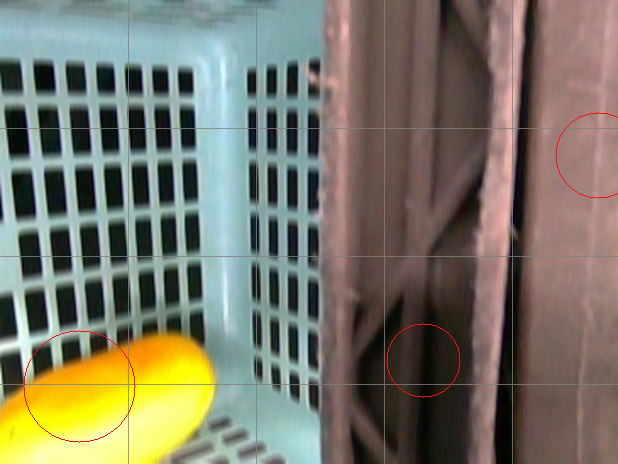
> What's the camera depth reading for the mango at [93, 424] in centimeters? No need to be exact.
29 centimeters
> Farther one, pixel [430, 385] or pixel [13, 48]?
pixel [13, 48]
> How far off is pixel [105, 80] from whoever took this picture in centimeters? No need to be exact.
32 centimeters
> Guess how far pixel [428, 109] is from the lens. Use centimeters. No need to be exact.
7 centimeters
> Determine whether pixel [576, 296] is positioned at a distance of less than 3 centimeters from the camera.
no
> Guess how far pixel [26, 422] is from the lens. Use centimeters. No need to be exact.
28 centimeters
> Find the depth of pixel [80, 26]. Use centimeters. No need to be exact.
31 centimeters
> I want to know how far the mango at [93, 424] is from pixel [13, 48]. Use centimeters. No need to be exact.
16 centimeters
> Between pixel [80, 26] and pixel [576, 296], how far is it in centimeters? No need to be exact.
28 centimeters
